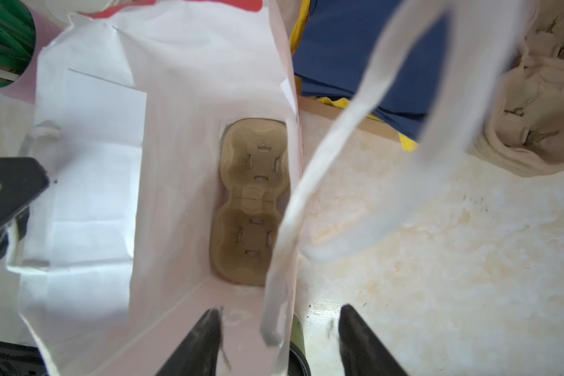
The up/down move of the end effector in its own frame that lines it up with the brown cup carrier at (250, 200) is 0.070 m down.
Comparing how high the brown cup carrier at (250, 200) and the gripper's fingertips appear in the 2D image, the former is higher.
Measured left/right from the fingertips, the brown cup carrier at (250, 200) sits 0.038 m left.
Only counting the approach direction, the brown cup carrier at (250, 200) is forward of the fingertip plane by 0.219 m.
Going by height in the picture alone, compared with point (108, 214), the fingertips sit lower.
